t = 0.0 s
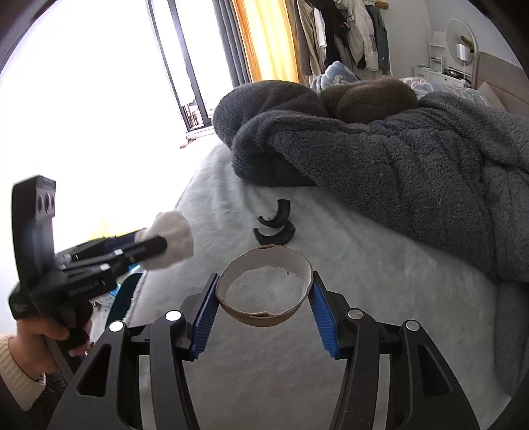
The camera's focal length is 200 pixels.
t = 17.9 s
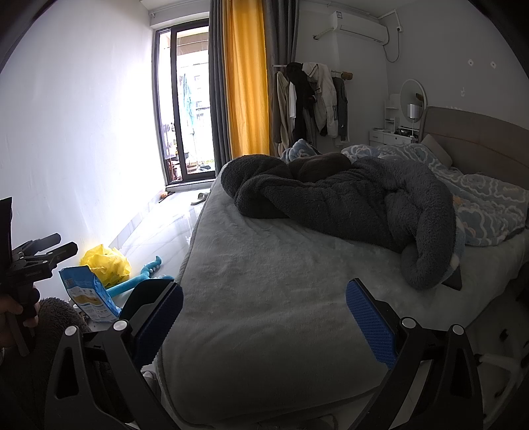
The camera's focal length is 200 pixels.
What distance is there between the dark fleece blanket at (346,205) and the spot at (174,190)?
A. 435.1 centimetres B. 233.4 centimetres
B

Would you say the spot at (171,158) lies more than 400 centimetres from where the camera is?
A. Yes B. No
B

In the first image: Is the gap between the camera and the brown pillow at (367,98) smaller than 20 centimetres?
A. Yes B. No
B

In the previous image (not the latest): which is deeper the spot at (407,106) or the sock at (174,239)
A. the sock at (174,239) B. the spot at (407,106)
B

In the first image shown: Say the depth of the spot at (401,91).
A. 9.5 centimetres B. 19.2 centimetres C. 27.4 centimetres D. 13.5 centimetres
C

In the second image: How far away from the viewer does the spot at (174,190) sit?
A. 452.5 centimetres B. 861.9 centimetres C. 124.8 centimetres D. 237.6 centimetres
D

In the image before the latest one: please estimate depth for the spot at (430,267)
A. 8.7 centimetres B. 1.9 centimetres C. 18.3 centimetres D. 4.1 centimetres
C

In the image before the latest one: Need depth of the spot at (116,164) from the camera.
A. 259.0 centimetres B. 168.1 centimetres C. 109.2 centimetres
C

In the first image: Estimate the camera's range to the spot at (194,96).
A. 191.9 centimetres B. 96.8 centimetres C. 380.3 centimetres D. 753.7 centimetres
A

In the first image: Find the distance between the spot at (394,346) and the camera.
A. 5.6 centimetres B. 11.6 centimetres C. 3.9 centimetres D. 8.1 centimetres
A

